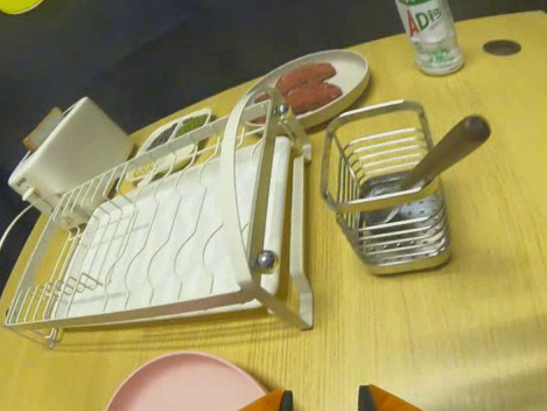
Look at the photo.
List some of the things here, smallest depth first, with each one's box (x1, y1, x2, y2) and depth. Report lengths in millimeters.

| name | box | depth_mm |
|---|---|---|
| utensil with brown handle | [366, 114, 491, 227] | 138 |
| white plate | [254, 49, 369, 128] | 499 |
| white toaster | [8, 97, 132, 214] | 539 |

